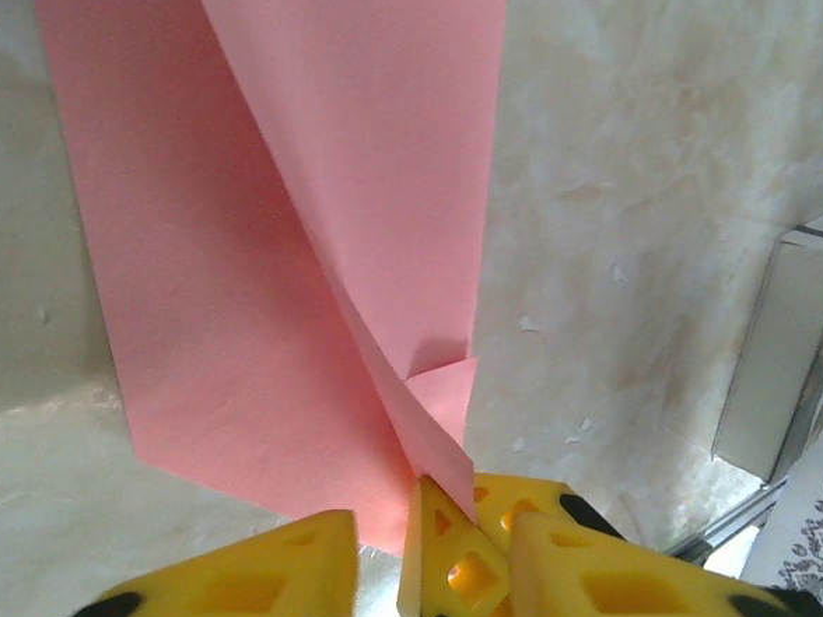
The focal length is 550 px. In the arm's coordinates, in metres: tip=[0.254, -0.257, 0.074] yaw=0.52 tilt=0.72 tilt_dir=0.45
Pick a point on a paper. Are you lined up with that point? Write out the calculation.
Paper: at (290, 371)
Going straight down, the gripper lands at: (270, 389)
Error right in the picture ≈ 0.006 m
Error up in the picture ≈ 0.003 m
Picture right, in the arm's axes = (cos(yaw), sin(yaw)) = (cos(0.52), sin(0.52)) = (0.868, 0.497)
Picture up, in the arm's axes = (-sin(yaw), cos(yaw)) = (-0.497, 0.868)
Move = error right × picture right + error up × picture up = 0.006 × (0.868, 0.497) + 0.003 × (-0.497, 0.868) = (0.004, 0.006) m
New position = tip + move = (0.254, -0.257) + (0.004, 0.006) = (0.258, -0.251) m
Distance to move = √(0.004² + 0.006²) = 0.007 m
Lined up (within 0.02 m)? 0.007 < 0.02, so yes
